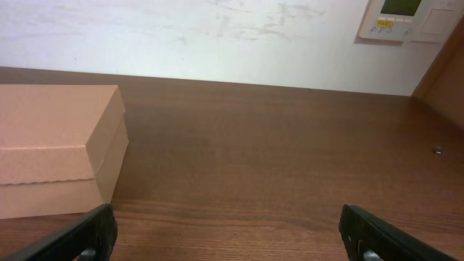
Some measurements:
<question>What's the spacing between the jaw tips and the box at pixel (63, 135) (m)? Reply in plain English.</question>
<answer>Around 0.207 m to the box at pixel (63, 135).</answer>
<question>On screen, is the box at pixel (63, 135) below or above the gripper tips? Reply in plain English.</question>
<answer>The box at pixel (63, 135) appears above the gripper tips in the 2D image.</answer>
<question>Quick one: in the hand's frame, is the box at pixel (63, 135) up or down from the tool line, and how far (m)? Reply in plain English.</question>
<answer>Move 0.026 m down.</answer>
